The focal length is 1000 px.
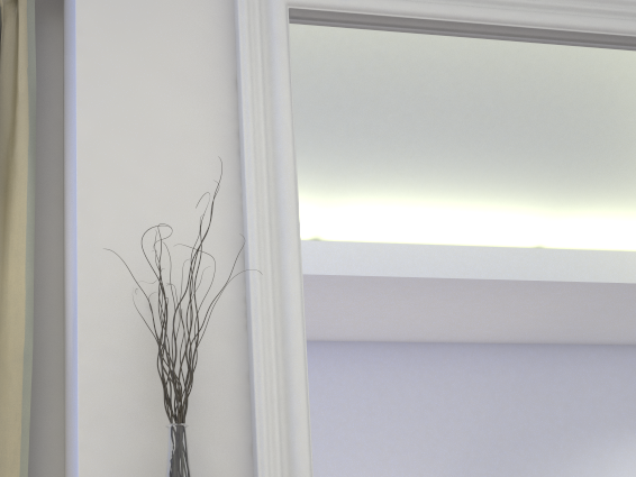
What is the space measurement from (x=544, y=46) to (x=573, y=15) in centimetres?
7

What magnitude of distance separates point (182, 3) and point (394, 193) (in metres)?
0.45

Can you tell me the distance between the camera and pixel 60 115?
6.22ft

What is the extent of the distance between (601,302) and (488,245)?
21 cm

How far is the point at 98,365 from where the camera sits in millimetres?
1374

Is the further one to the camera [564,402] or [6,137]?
[6,137]

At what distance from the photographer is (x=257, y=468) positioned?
1363 millimetres

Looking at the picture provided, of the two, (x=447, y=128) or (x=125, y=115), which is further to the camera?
(x=447, y=128)

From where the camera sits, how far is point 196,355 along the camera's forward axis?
1420mm

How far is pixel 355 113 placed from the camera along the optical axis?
1615mm

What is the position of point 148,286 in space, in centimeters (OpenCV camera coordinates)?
(-24, 7, 143)

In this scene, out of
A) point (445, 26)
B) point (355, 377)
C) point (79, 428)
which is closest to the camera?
point (79, 428)

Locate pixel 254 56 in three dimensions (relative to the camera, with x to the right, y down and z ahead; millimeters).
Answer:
(-100, -278, 1578)

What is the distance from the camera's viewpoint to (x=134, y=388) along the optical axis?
4.52 feet

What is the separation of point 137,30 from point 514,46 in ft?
2.05

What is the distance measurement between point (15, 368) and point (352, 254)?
0.61m

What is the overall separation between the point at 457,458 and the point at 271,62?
2.19 feet

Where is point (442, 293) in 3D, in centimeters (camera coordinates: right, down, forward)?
(19, 9, 156)

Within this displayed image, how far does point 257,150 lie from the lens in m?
1.53

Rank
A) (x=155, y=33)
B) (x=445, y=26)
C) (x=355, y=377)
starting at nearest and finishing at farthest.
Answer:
1. (x=355, y=377)
2. (x=155, y=33)
3. (x=445, y=26)

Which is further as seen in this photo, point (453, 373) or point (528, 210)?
point (528, 210)

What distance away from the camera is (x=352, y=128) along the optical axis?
1.61 metres

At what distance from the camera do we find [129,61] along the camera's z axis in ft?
5.06
